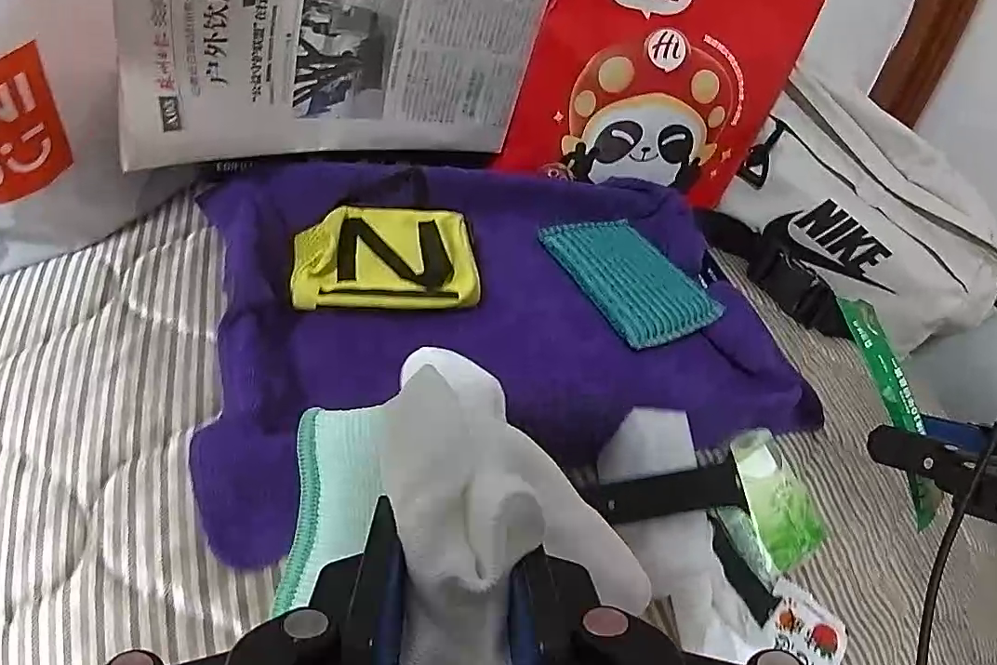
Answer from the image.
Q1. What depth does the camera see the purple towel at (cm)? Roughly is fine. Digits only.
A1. 32

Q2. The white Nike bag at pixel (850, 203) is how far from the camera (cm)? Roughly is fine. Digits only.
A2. 40

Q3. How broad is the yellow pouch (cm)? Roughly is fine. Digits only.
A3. 10

